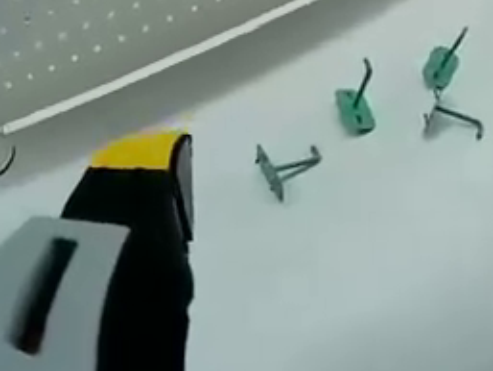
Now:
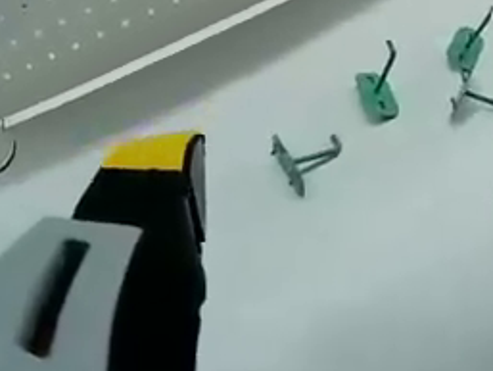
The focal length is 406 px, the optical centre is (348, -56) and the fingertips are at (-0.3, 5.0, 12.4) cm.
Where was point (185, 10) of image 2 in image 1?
[177, 28]
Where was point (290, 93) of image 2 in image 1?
[273, 107]
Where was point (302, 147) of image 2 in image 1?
[283, 156]
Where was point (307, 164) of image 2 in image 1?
[288, 171]
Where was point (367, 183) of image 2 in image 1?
[347, 192]
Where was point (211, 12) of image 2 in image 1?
[202, 30]
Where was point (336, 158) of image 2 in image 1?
[315, 167]
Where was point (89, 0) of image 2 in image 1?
[87, 16]
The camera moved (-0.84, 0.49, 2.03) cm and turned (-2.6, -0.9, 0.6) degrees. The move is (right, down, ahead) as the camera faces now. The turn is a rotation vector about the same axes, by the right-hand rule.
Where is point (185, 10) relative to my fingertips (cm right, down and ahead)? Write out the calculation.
In image 1: (177, 28)
Lens distortion: too large to triangulate
Estimated depth ≈ 34.2 cm
Right of the camera ≈ -14.7 cm
Down from the camera ≈ 6.0 cm
From the fingertips = (right, down, depth) − fingertips = (-14.7, 6.0, 34.2) − (-0.3, 5.0, 12.4) = (-14.4, 1.0, 21.8) cm
Would the fingertips close on that exact spot? no
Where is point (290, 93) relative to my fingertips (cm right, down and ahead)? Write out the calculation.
In image 1: (273, 107)
Lens distortion: too large to triangulate
Estimated depth ≈ 29.3 cm
Right of the camera ≈ -4.4 cm
Down from the camera ≈ 11.3 cm
From the fingertips = (right, down, depth) − fingertips = (-4.4, 11.3, 29.3) − (-0.3, 5.0, 12.4) = (-4.1, 6.3, 16.9) cm
Would the fingertips close on that exact spot? no
